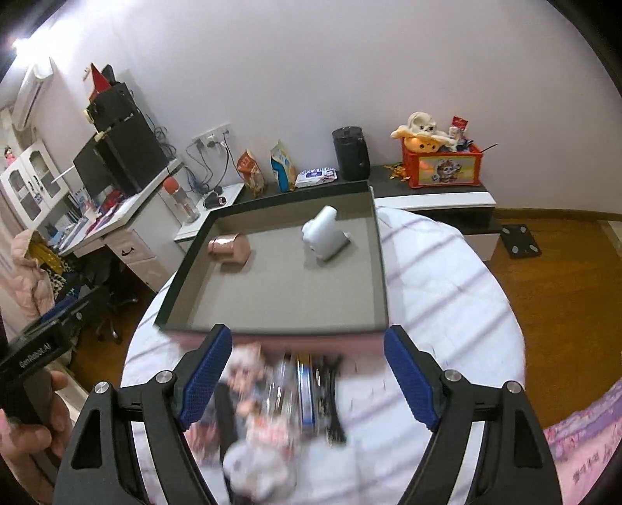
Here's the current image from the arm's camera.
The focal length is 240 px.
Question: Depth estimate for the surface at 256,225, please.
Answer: 41.1 centimetres

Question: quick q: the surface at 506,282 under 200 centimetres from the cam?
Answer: Yes

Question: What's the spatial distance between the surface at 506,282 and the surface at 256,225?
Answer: 117.7 centimetres

